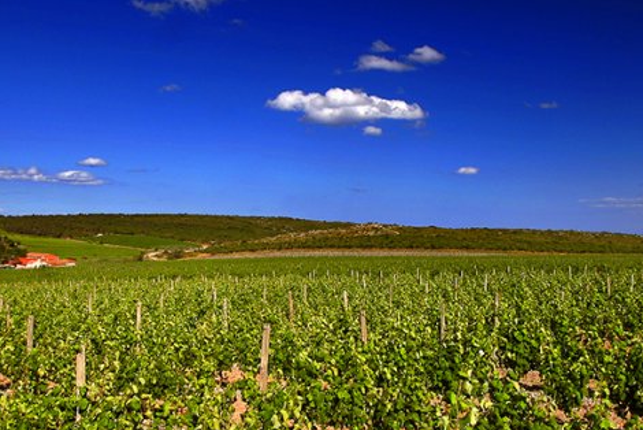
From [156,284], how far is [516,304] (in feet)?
67.4

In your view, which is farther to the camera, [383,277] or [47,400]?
[383,277]

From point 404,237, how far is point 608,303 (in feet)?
190

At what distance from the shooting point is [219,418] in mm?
6420

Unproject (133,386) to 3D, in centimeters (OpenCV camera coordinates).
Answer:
(-225, 210, 734)

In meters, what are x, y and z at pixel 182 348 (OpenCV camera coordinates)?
(-2.64, 2.61, 11.69)

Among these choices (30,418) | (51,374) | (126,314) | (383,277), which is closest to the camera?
(30,418)

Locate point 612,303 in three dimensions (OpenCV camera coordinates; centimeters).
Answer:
(798, 247, 1620)

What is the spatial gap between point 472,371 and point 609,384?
2.69 meters

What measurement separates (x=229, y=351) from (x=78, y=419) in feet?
17.7

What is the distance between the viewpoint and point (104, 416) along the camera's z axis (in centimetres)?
669

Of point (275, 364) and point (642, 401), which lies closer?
point (642, 401)

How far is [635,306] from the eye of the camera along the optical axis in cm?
1476

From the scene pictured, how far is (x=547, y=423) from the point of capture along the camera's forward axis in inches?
243

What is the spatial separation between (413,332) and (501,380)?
15.7ft

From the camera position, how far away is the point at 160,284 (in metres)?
30.8

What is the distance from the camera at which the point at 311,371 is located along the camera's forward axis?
9569 millimetres

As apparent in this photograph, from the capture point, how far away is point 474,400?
18.6ft

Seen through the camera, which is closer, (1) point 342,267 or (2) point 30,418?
(2) point 30,418

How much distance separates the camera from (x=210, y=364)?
1097cm

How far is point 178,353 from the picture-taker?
11489 millimetres

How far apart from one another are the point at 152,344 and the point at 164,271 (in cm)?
3313

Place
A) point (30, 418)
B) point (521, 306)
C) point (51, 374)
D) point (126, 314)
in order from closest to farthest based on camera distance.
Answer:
point (30, 418)
point (51, 374)
point (521, 306)
point (126, 314)
